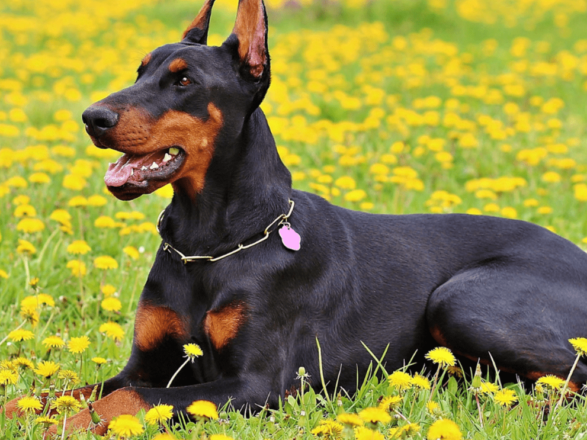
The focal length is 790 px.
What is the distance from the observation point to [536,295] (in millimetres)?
3559

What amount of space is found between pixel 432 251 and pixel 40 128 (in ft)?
14.8

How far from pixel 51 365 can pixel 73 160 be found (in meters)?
3.81

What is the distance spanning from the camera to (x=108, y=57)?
30.9 ft

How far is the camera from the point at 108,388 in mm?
3217

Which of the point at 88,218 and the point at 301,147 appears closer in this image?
the point at 88,218

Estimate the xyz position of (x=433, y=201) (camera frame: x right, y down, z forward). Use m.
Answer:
(0.97, -0.13, 5.49)

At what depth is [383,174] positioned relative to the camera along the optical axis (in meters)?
5.47

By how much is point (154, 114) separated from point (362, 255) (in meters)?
1.19

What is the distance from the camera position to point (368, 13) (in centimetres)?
1266

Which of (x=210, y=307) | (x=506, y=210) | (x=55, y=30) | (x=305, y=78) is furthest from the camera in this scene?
(x=55, y=30)

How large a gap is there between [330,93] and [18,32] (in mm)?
5117

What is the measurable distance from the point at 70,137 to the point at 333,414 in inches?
140

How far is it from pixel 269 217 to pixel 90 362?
1065mm

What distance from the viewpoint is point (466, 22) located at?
12759 millimetres

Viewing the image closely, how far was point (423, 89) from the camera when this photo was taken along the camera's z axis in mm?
8796

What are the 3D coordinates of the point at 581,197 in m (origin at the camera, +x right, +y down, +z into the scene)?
(1.88, -0.15, 5.22)

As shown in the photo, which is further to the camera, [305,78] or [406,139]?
[305,78]

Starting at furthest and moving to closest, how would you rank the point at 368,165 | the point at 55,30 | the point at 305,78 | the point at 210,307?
the point at 55,30
the point at 305,78
the point at 368,165
the point at 210,307

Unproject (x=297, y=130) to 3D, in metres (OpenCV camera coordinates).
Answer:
(0.03, -0.74, 6.54)

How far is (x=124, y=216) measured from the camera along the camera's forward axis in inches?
175

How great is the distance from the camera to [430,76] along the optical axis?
9.29m

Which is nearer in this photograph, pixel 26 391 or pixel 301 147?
pixel 26 391
